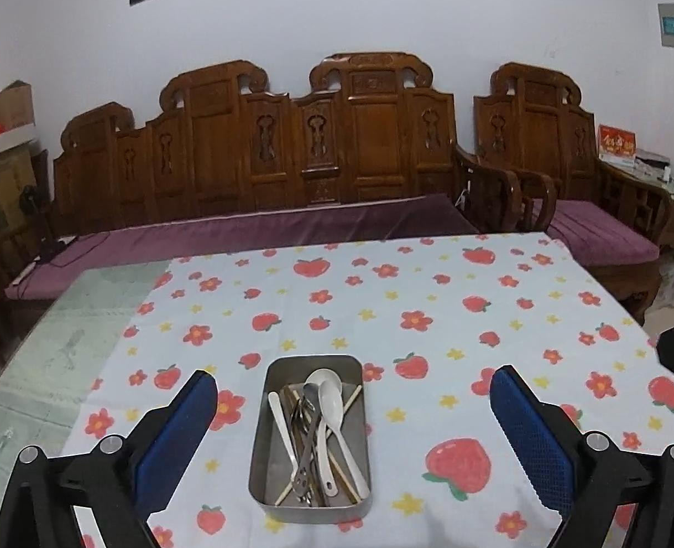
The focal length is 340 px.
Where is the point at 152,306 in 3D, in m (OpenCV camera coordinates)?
(-0.399, 0.069, 0.657)

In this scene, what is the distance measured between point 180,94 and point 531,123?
1631mm

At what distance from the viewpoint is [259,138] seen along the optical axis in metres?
1.353

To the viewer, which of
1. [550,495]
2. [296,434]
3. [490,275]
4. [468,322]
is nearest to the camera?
[550,495]

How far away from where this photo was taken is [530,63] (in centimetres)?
119.4

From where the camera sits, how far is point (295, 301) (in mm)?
642

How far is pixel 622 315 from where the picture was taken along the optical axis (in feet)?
1.640

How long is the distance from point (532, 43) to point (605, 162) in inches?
27.53

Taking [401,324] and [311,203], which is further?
[311,203]

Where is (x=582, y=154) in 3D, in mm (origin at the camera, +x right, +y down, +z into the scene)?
(1220, -604, 1301)

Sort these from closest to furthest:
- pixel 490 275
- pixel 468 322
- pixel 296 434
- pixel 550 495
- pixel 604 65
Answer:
pixel 550 495 → pixel 296 434 → pixel 468 322 → pixel 490 275 → pixel 604 65

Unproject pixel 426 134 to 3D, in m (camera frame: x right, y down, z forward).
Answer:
(0.375, -0.598, 1.333)

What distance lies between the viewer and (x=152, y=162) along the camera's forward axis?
137.8cm

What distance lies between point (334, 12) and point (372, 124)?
0.549 metres

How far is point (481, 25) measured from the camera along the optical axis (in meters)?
1.128

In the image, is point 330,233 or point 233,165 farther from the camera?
point 233,165

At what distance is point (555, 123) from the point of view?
1272 mm

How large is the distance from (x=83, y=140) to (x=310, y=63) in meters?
1.241

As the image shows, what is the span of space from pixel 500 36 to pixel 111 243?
2000 mm

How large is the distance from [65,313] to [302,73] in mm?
1258

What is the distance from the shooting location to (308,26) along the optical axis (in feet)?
3.843

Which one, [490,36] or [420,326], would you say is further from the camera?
[490,36]

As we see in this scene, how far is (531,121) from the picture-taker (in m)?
1.284
